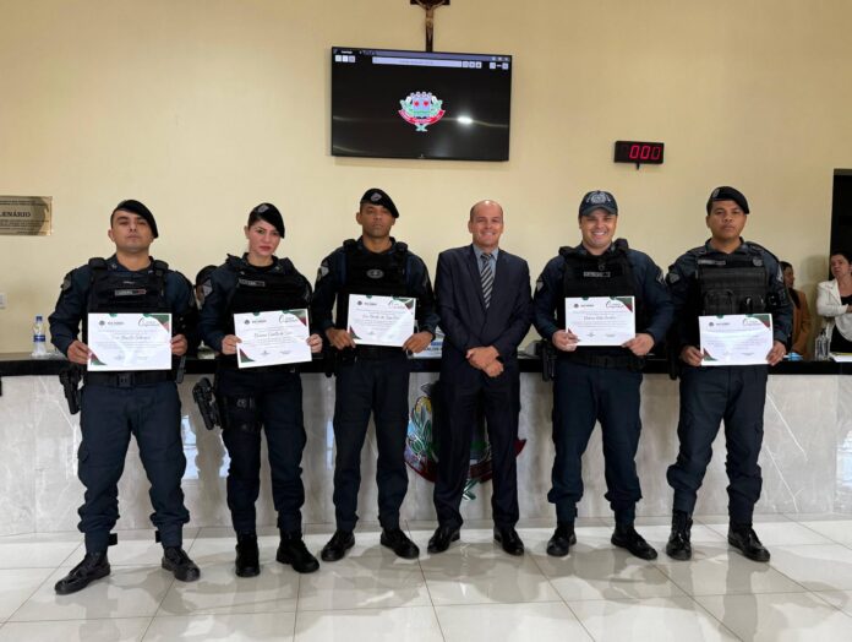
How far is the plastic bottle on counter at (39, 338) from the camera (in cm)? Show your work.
Endpoints: (41, 314), (39, 357)
Actual span ~ 23.7 cm
Apparent span = sqrt((41 - 39)**2 + (357 - 314)**2) = 43 px
Focal length ~ 650 px
Depth = focal length * actual span / apparent span = 650 * 23.7 / 43 = 358.3 cm
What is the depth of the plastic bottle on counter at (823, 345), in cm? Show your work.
Endpoints: (822, 327), (821, 360)
Actual span ~ 23.3 cm
Apparent span = sqrt((822 - 821)**2 + (360 - 327)**2) = 33 px
Depth = focal length * actual span / apparent span = 650 * 23.3 / 33 = 458.9 cm
